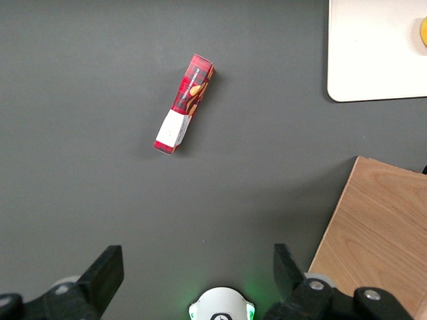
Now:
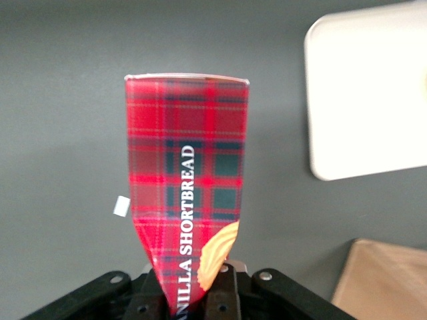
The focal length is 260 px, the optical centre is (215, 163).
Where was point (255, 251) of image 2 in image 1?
[278, 156]
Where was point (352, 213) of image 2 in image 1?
[356, 133]
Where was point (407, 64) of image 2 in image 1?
[406, 16]
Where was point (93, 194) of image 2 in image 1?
[165, 94]
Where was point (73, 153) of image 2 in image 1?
[156, 62]
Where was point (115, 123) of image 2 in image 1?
[189, 42]
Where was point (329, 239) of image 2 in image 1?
[336, 152]
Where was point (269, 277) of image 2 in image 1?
on the gripper
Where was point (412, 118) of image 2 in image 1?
[407, 59]
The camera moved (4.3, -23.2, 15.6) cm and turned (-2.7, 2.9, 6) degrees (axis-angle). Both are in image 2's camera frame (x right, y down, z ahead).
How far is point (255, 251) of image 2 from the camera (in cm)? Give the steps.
Same point in image 1: (278, 156)
Lens distortion: small
With the camera's turn undone = (278, 156) rotated by (2.7, -2.9, -6) degrees = (263, 138)
Shift in y = 138 - 251 = -113 px
Pixels from centre = 138 - 163 = -25 px
Depth = (focal length * move down - pixels from centre * move ahead) / shift = (260 * (-23.2) - (-25) * 15.6) / (-113) = (-6032 - (-390)) / (-113) = -5642 / (-113) = 49.9 cm
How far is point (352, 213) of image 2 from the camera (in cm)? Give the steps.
Same point in image 1: (356, 133)
Lens distortion: small
With the camera's turn undone = (356, 133) rotated by (2.7, -2.9, -6) degrees = (336, 108)
Shift in y = 108 - 213 = -105 px
Pixels from centre = 108 - 163 = -55 px
Depth = (focal length * move down - pixels from centre * move ahead) / shift = (260 * (-23.2) - (-55) * 15.6) / (-105) = (-6032 - (-858)) / (-105) = -5174 / (-105) = 49.3 cm
